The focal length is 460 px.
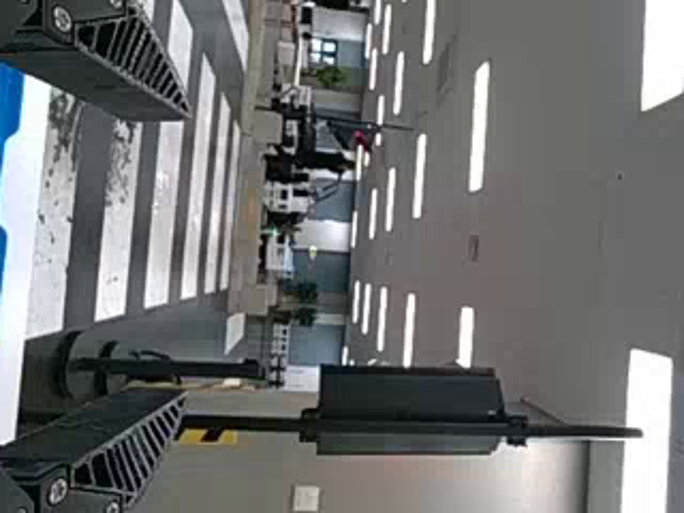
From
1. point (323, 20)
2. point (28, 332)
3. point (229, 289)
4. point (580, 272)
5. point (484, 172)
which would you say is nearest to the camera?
point (28, 332)

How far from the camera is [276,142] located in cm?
704.1

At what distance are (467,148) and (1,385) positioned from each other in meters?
5.020

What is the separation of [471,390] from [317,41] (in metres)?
10.950

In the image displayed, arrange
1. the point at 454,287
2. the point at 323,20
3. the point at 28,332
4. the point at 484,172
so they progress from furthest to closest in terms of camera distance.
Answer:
the point at 323,20 → the point at 454,287 → the point at 484,172 → the point at 28,332

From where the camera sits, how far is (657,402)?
6.606 ft

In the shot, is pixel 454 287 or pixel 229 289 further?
pixel 229 289

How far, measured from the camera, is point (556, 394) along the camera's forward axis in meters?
2.864

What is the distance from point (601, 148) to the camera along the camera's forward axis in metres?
2.587

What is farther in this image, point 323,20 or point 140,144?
point 323,20

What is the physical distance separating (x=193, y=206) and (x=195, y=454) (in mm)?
2528

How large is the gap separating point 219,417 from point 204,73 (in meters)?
3.592

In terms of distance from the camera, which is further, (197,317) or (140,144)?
(197,317)

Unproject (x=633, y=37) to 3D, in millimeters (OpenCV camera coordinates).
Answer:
(1560, -1175, 2387)

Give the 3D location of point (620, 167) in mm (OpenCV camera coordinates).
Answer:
(1493, -476, 2403)

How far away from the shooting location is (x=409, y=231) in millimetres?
7439

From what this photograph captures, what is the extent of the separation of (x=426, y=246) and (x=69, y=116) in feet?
16.266

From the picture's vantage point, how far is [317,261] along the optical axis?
39.914ft

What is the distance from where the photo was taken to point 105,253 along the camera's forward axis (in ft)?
8.382

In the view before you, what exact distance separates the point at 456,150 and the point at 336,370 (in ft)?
13.764

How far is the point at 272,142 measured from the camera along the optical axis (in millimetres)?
6999

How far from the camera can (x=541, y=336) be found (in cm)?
310.3

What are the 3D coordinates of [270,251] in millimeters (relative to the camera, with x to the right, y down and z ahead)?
(-1447, -110, 9478)
